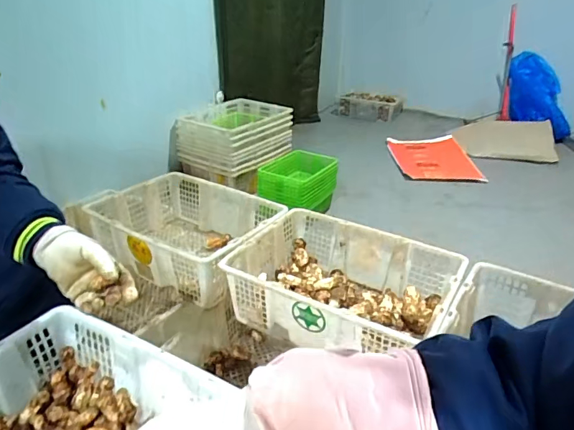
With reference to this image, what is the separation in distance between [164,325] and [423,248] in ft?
2.217

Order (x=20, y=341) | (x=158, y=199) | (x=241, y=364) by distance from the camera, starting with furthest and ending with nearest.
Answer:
1. (x=158, y=199)
2. (x=241, y=364)
3. (x=20, y=341)

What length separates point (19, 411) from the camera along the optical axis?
2.133 feet

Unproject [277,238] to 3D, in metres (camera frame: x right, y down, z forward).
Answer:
(-0.026, 0.063, 1.171)

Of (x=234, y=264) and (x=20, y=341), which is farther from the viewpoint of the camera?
(x=234, y=264)

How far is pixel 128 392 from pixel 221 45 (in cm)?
207.8

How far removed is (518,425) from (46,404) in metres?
0.675

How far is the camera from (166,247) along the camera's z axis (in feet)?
3.378

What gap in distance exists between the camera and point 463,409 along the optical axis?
30.0 centimetres

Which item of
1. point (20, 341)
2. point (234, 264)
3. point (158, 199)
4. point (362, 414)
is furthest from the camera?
point (158, 199)

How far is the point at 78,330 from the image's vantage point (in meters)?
0.710

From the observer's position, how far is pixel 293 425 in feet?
0.972

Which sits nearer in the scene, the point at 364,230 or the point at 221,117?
the point at 364,230

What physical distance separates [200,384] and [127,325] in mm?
733

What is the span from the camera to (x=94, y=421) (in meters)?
0.650

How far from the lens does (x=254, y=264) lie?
1085 mm

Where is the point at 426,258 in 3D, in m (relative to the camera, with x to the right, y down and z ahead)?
(0.350, 0.108, 1.074)

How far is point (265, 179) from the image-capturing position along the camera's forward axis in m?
1.756

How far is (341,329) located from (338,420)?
596 millimetres

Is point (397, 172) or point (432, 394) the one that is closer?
point (432, 394)

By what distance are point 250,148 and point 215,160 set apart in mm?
174

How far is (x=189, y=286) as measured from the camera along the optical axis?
3.565 feet

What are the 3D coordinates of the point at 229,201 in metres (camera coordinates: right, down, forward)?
(-0.185, -0.043, 1.370)
